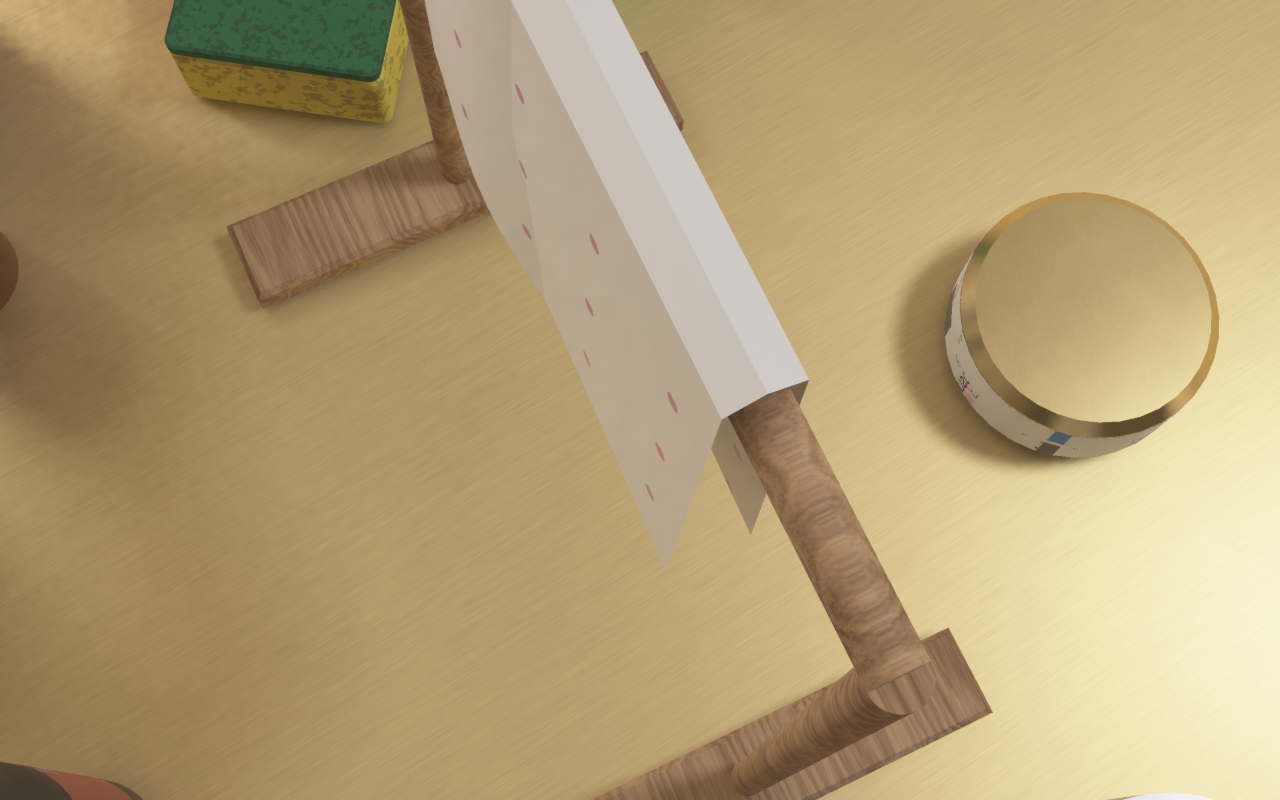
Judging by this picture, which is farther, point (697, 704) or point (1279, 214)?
point (1279, 214)

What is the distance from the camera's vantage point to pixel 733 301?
0.812ft

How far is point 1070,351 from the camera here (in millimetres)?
526

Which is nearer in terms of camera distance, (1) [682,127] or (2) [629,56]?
(2) [629,56]

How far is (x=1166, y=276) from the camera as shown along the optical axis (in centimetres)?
53.4

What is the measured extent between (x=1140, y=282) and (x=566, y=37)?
1.069 feet

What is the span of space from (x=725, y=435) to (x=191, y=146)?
0.311 metres

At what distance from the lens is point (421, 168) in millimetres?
565

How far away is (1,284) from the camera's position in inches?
21.78

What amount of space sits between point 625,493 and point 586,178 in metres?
0.290

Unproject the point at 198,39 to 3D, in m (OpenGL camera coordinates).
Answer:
(-0.148, 0.121, -0.548)

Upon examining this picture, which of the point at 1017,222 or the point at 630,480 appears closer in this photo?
the point at 630,480

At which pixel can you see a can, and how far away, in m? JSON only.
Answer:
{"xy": [1081, 325], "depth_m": 0.529}

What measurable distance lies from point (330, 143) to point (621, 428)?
28.5 cm

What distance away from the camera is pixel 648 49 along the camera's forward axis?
593 millimetres

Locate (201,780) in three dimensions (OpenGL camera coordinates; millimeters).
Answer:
(-139, -121, -519)

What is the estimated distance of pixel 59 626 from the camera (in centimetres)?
53.2

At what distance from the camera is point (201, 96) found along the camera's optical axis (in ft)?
1.908
